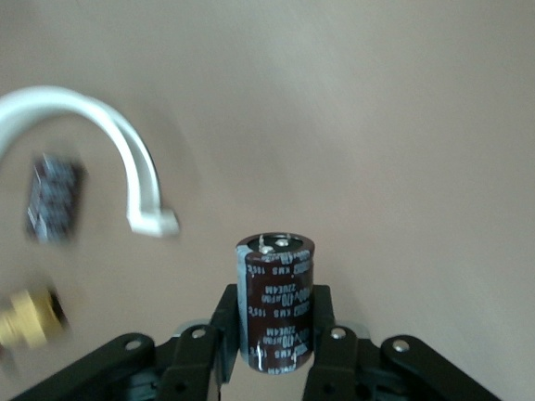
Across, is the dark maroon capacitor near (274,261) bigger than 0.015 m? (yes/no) yes
